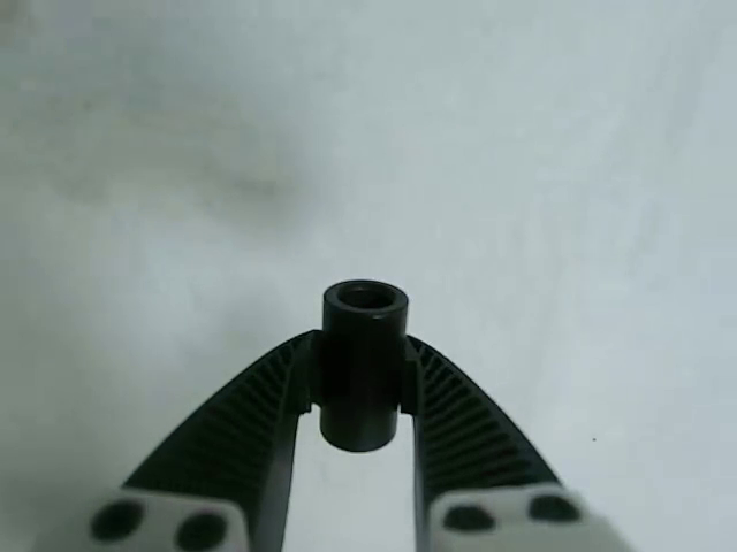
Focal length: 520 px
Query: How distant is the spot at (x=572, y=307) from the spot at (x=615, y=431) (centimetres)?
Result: It comes to 5.6 centimetres.
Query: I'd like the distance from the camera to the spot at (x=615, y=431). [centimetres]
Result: Looks like 20.1 centimetres.
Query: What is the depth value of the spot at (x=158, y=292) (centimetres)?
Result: 18.3 centimetres or so.
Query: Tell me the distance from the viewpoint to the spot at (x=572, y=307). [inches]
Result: Close to 7.3 inches.
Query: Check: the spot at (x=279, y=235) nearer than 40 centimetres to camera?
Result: Yes
